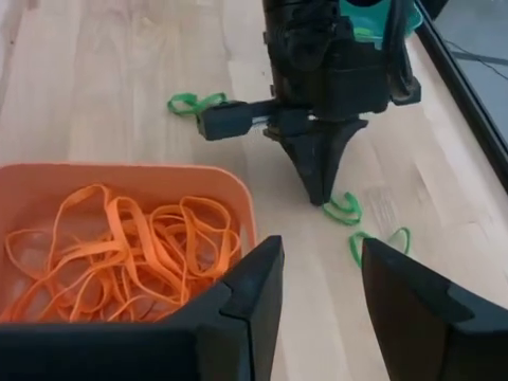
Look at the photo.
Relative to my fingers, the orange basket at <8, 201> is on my left.
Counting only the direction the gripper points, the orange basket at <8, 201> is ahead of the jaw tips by nine centimetres.
